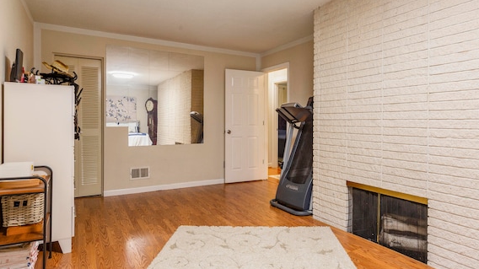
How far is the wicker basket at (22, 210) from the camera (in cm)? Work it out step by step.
Opposite edges: (1, 210), (43, 210)
Actual size ~ 29.8 cm
Size in pixels = 43 - 1 = 42 px
Focal length ~ 300 px
Depth = focal length * actual size / size in pixels = 300 * 29.8 / 42 = 212.9 cm
